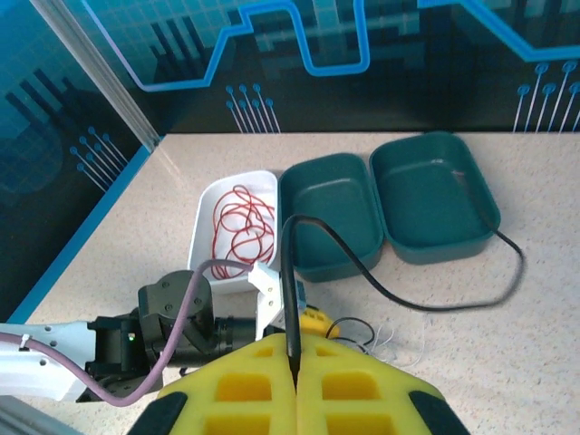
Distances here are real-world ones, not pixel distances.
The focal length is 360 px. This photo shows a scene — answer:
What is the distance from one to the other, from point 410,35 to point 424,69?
2.62 inches

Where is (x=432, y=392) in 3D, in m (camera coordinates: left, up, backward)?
(-0.025, -0.031, -0.063)

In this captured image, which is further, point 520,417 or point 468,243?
point 468,243

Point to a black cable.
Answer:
(399, 302)

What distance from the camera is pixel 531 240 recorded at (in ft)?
1.743

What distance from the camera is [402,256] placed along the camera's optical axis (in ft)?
1.782

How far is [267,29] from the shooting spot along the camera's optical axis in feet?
2.220

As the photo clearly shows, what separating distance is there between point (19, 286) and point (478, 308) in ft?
3.001

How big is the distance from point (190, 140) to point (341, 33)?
0.509 m

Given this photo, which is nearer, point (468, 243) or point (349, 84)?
point (468, 243)

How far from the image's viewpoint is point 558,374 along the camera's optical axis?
422 mm

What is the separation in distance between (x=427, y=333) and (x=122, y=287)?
574mm

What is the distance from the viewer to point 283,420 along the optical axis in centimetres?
5.6

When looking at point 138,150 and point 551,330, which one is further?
point 138,150

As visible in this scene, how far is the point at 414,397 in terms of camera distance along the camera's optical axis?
0.060 m

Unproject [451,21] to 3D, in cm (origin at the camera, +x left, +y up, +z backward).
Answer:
(-25.6, 32.0, -56.1)

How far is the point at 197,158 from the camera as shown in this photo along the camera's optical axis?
0.912m

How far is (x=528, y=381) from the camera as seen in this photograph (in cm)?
42.7
